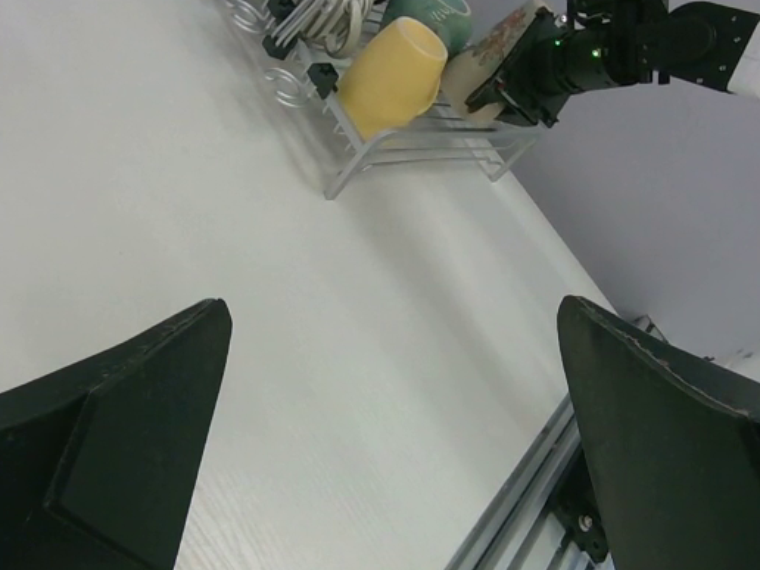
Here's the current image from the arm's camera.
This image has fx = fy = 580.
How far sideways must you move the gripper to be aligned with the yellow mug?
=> 0.004 m left
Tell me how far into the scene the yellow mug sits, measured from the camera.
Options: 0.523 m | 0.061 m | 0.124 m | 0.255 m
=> 0.523 m
